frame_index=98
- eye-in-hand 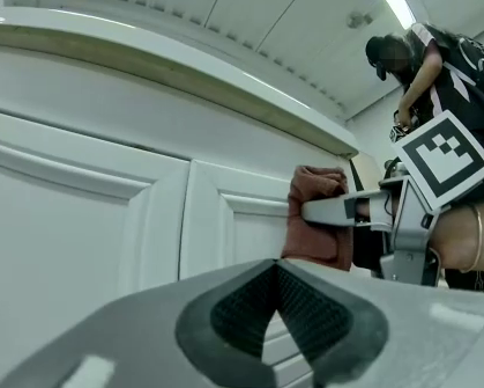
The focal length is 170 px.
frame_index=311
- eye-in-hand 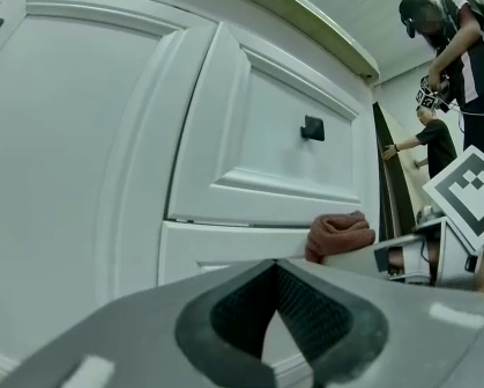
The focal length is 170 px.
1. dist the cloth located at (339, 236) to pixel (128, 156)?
The distance is about 20.0 cm.
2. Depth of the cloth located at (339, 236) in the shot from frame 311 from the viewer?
15.3 cm, roughly.
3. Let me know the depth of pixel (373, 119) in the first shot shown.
That's 223.1 cm.
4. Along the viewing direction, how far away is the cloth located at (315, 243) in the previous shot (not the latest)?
The cloth located at (315, 243) in the previous shot (not the latest) sits about 19.1 cm away.
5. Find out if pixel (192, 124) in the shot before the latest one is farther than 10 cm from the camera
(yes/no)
yes
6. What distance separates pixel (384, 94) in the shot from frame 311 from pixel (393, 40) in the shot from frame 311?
The distance is about 90.4 cm.
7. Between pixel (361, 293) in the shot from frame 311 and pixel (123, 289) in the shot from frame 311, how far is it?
Best guess: 15.9 cm.
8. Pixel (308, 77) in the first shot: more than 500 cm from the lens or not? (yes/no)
no
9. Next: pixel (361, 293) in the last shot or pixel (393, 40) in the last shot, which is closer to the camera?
Pixel (361, 293) in the last shot is closest.
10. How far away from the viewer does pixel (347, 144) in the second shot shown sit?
23.5 cm, roughly.
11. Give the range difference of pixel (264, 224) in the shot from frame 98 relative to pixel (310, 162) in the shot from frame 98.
-7.3 cm, approximately.
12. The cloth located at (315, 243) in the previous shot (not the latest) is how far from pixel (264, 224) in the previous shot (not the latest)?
Around 6.6 cm, point to point.
